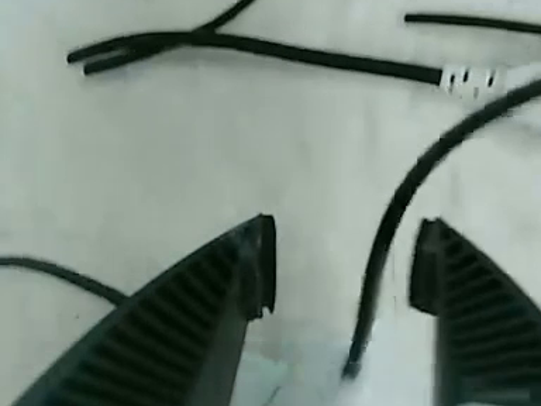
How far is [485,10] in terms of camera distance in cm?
18.3

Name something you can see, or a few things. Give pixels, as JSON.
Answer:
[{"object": "black cord", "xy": [403, 188]}]

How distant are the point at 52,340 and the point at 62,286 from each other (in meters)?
0.02

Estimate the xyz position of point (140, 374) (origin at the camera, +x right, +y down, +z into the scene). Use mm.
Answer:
(-18, 24, 94)

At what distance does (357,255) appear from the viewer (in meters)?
0.20

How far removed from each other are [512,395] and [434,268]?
0.04 m

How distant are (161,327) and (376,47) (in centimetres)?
12.3

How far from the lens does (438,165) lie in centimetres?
18.7

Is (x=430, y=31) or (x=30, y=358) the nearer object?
(x=430, y=31)

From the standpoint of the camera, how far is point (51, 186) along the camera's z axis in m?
0.23

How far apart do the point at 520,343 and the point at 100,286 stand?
16.0 centimetres

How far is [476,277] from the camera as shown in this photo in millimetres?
113

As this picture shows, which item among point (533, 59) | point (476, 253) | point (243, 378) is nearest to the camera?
point (476, 253)

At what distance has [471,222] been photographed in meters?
0.18

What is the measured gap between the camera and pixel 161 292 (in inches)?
4.37

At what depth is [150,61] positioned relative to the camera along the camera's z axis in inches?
8.60

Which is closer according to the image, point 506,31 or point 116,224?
point 506,31

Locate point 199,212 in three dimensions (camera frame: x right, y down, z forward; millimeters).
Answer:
(-23, 3, 213)
